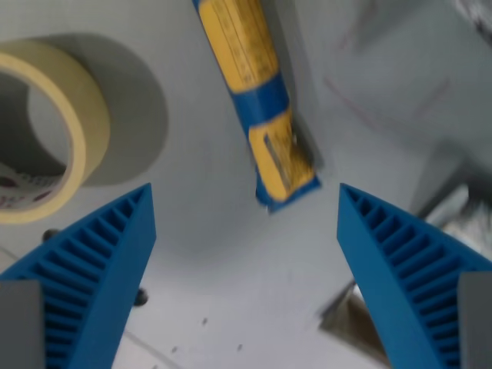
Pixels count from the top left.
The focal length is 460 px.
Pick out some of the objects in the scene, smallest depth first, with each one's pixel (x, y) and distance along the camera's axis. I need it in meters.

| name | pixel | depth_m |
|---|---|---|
| yellow and blue tube | [239, 37] | 0.243 |
| masking tape roll | [78, 99] | 0.254 |

